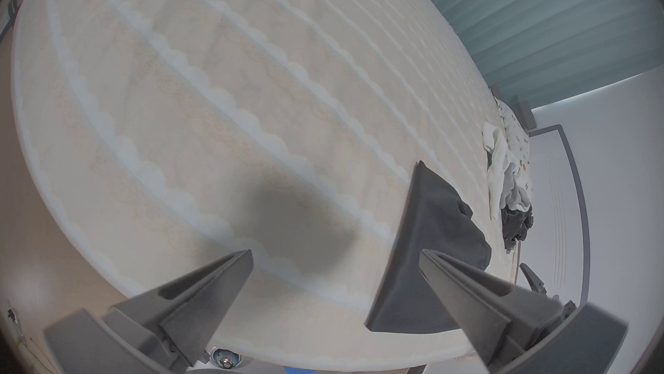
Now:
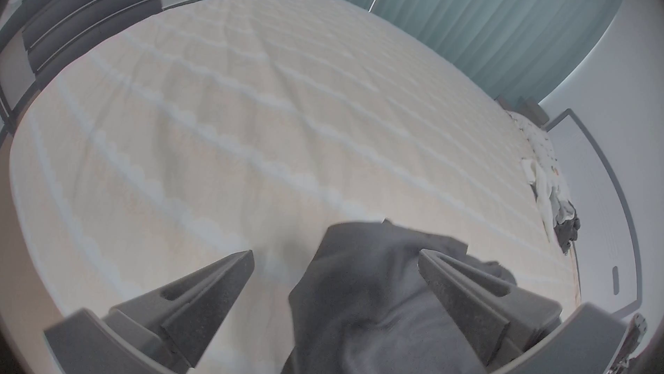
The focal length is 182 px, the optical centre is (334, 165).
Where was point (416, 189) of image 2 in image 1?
[283, 11]
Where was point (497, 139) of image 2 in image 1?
[461, 87]
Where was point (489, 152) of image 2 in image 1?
[440, 79]
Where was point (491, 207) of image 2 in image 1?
[405, 100]
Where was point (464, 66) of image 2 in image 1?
[468, 40]
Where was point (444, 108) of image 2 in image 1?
[396, 16]
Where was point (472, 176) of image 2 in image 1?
[389, 60]
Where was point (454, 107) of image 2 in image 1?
[415, 27]
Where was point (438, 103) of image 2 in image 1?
[390, 9]
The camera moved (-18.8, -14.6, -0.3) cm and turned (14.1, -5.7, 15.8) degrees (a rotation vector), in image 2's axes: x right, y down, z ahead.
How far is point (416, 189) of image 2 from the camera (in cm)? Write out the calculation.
In image 1: (283, 11)
Lens distortion: too large to triangulate
Estimated depth ≈ 22.0 cm
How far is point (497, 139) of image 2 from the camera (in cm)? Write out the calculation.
In image 1: (461, 87)
Lens distortion: too large to triangulate
Estimated depth ≈ 50.7 cm
